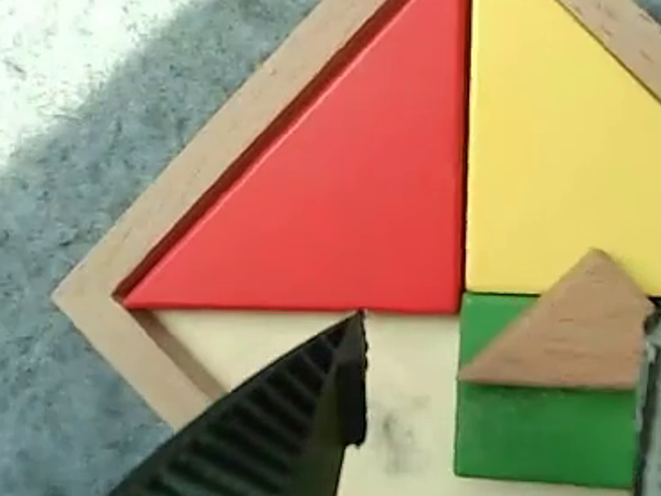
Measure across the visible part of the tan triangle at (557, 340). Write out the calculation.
Actual span ≈ 1.9 cm
Edges: (528, 309), (601, 388)
Span in pixels = √((601 − 528)² + (388 − 309)²) = 108 px
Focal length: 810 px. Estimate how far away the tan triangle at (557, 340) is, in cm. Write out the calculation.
Distance from the camera = focal length × actual span / span in pixels = 810 × 1.9 / 108 = 14.2 cm
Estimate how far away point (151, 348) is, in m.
0.165
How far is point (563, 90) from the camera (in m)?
0.148
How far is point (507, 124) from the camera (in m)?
0.150
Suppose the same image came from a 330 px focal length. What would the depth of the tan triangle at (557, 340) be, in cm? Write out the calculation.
Distance from the camera = focal length × actual span / span in pixels = 330 × 1.9 / 108 = 5.8 cm
